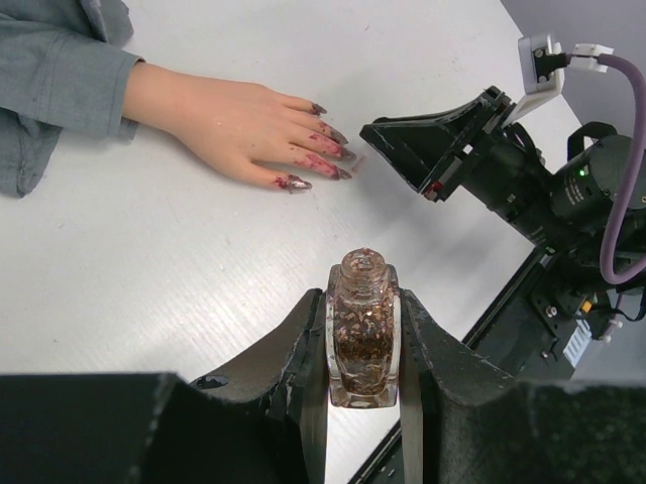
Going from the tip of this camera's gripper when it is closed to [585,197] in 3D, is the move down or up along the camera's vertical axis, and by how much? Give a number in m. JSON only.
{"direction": "up", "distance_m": 0.053}

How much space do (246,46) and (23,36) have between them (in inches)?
7.54

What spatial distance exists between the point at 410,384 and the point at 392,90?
47.3cm

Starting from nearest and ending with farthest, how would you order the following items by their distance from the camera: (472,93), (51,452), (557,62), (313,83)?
(51,452) < (557,62) < (313,83) < (472,93)

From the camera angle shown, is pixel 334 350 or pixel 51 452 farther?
pixel 334 350

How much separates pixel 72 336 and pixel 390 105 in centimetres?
38.4

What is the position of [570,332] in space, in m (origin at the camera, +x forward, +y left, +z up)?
(0.533, -0.320, -0.117)

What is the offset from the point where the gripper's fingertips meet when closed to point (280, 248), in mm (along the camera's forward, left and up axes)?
(258, 53, 14)

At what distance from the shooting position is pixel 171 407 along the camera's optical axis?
35mm

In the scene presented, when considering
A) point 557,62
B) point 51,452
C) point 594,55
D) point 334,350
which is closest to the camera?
point 51,452

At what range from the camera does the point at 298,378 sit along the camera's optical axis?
7.8cm

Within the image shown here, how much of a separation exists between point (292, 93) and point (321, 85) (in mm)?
38

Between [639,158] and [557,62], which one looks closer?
[639,158]

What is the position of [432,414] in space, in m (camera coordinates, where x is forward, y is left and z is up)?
(0.065, -0.017, -0.026)

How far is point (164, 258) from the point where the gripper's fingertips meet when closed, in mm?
259

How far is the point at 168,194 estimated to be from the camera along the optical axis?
379 mm

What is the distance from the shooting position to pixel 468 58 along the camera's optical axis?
58.9 centimetres

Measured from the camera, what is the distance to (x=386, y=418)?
404mm

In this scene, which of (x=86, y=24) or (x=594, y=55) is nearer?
(x=594, y=55)

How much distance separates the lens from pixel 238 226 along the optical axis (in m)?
0.397

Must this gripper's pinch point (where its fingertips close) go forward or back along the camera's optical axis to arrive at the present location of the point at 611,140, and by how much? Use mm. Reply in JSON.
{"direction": "forward", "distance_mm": 140}

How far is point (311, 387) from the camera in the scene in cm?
8.6

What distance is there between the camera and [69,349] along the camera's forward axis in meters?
0.325

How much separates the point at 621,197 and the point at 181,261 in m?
0.337

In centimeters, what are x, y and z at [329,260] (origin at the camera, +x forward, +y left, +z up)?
(42.4, -0.7, -1.8)

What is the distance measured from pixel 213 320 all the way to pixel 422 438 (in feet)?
1.029

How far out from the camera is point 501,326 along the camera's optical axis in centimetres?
48.7
